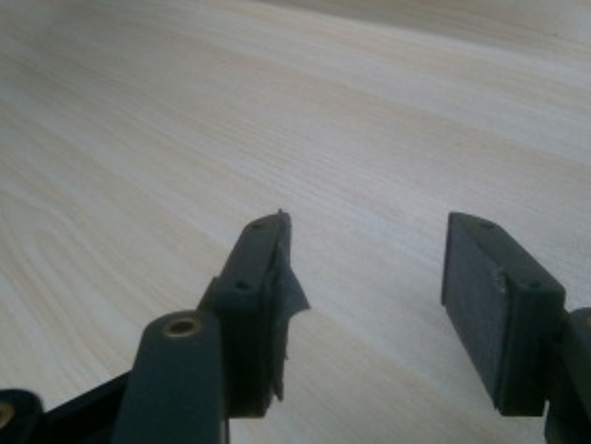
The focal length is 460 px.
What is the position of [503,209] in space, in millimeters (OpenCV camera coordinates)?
(67, -4, 141)

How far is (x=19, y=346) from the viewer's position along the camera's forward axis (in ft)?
0.668

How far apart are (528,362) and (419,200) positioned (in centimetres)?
8.8

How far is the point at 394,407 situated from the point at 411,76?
0.399 feet

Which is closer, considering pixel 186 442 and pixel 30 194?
pixel 186 442

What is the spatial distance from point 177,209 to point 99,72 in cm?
12.2

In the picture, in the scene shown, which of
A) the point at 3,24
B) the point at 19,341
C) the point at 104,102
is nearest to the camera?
the point at 19,341

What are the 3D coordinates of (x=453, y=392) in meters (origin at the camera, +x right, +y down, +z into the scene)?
(0.045, 0.048, 0.127)

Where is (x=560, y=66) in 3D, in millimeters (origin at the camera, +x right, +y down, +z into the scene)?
(93, -55, 153)

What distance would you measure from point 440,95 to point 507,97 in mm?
24

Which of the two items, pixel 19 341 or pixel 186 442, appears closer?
pixel 186 442

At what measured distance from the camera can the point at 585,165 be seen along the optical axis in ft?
0.447

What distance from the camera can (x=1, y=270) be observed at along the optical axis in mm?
230

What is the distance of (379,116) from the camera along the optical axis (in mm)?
176

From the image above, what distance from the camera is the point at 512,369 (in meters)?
0.073

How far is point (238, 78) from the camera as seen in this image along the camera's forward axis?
0.218 meters

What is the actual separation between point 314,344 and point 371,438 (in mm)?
33

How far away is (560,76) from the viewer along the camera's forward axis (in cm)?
15.1

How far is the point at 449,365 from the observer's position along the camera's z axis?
5.12 inches

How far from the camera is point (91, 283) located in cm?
20.2

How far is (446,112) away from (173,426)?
0.479 ft

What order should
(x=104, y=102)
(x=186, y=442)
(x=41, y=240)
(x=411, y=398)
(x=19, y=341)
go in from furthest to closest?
(x=104, y=102) > (x=41, y=240) > (x=19, y=341) > (x=411, y=398) > (x=186, y=442)
